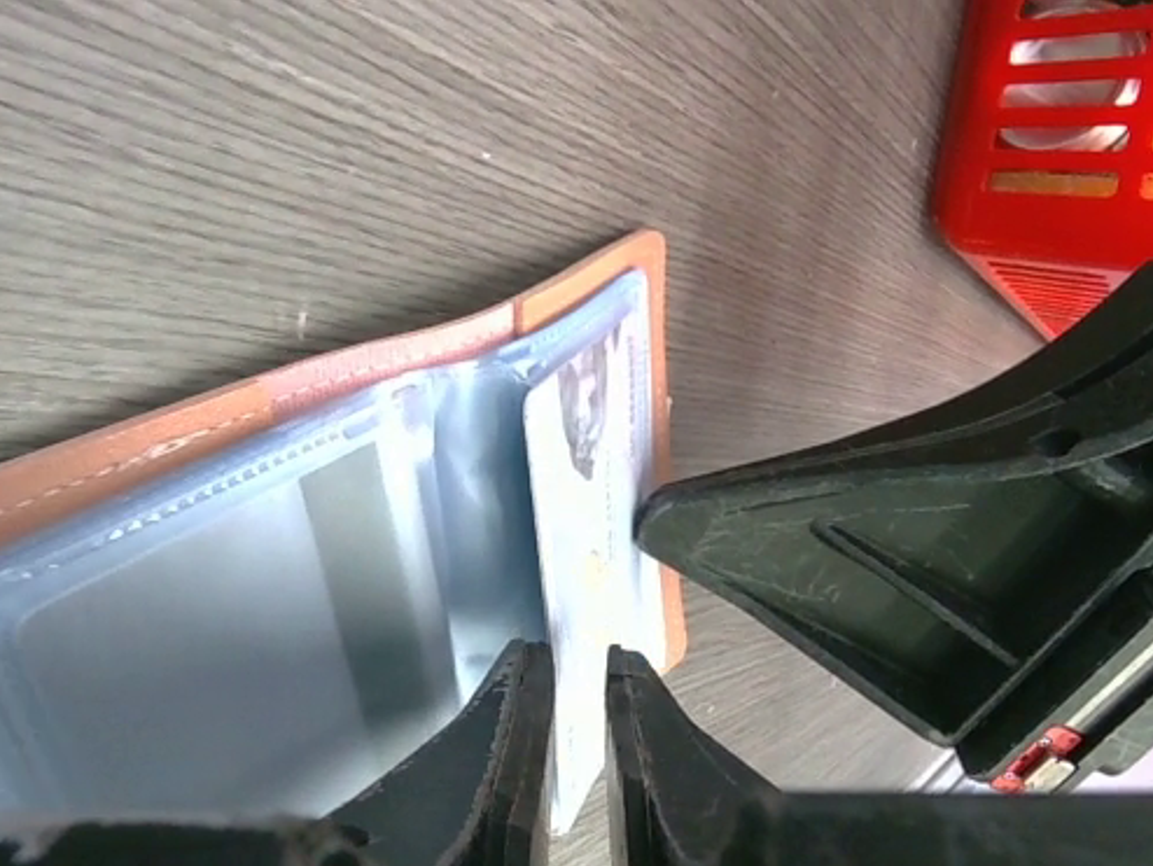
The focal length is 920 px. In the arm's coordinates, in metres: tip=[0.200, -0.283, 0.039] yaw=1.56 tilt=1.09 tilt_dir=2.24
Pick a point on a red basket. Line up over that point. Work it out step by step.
Red basket: at (1121, 157)
Where the gripper would land: (454, 639)
Gap right in the picture ≈ 0.239 m
Gap up in the picture ≈ 0.102 m
Picture right, in the arm's axes = (cos(yaw), sin(yaw)) = (cos(1.56), sin(1.56)) = (0.011, 1.000)
Picture up, in the arm's axes = (-sin(yaw), cos(yaw)) = (-1.000, 0.011)
Move = gap right * picture right + gap up * picture up = 0.239 * (0.011, 1.000) + 0.102 * (-1.000, 0.011) = (-0.099, 0.240) m
Target = tip + move = (0.200, -0.283) + (-0.099, 0.240) = (0.101, -0.043) m
Length of the move = sqrt((-0.099)^2 + 0.240^2) = 0.260 m
Lined up already (within 0.02 m)? 0.260 >= 0.02, so no
